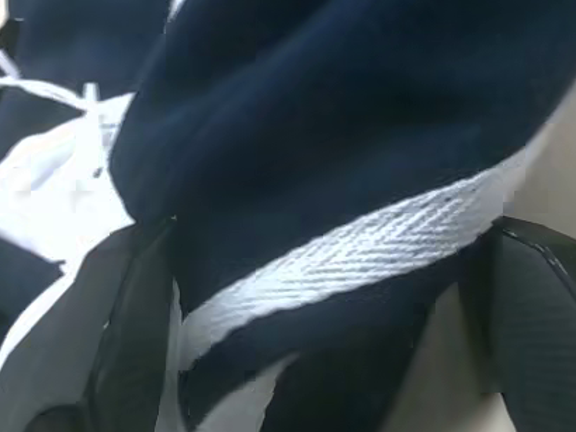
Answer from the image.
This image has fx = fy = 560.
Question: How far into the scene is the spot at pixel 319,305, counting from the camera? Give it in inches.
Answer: Along the camera's viewing axis, the spot at pixel 319,305 is 3.0in out.

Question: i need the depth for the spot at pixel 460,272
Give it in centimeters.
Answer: The estimated depth of the spot at pixel 460,272 from the camera is 8.4cm.

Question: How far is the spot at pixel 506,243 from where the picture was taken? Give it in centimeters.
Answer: Relative to the camera, the spot at pixel 506,243 sits at a depth of 8.0cm.

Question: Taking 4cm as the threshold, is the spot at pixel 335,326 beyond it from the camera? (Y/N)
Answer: Y

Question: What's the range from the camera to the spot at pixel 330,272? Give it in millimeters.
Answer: Looking through the camera, the spot at pixel 330,272 is about 76mm away.

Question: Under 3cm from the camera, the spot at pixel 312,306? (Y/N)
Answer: N

